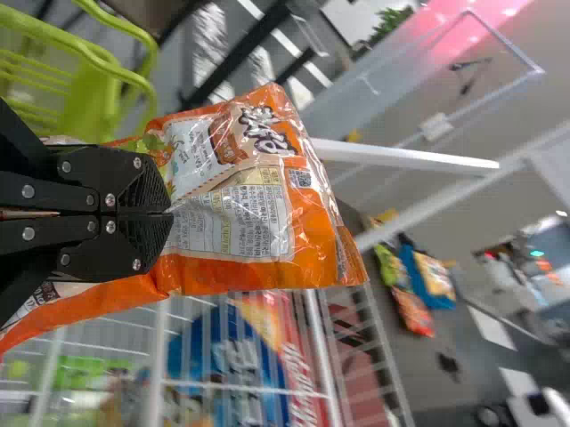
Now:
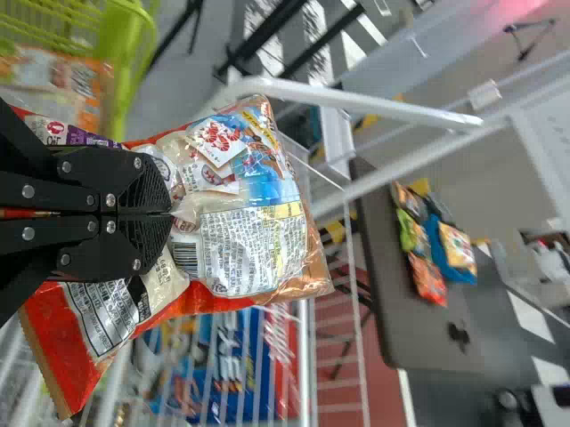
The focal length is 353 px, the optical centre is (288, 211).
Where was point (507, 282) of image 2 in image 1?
[466, 297]
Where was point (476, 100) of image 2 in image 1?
[429, 133]
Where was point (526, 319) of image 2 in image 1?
[489, 331]
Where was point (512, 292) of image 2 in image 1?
[472, 306]
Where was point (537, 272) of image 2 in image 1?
[490, 284]
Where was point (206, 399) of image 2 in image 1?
out of view
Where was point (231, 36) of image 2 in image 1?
[182, 85]
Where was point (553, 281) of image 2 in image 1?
[505, 290]
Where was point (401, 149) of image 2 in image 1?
[364, 182]
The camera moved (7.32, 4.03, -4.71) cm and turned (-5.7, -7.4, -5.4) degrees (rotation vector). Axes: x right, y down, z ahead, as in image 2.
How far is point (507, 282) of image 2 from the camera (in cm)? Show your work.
Same point in image 1: (466, 297)
Lens distortion: small
With the camera's turn undone = (466, 297) rotated by (5.7, 7.4, 5.4) degrees = (515, 285)
Parallax in x = 515 - 507 = 8 px, too small to triangulate
Depth by eye ~ 527.7 cm
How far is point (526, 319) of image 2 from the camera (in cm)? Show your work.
Same point in image 1: (489, 331)
Lens distortion: small
With the camera's turn undone = (489, 331) rotated by (5.7, 7.4, 5.4) degrees = (535, 323)
Parallax in x = 535 - 526 = 9 px, too small to triangulate
Depth by eye ~ 526.4 cm
